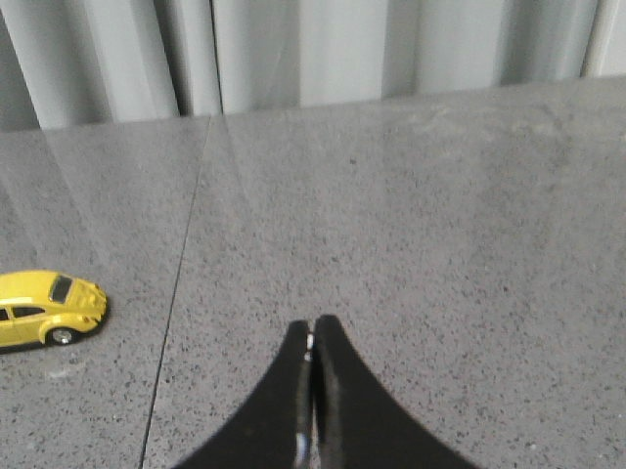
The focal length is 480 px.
Q: How far must the jaws travel forward to reach the level of the yellow beetle, in meters?
A: About 0.177 m along the axis.
Q: Should the jaws be shifted right to match up with the yellow beetle? Write 1 for yes and 0 for no.
A: 0
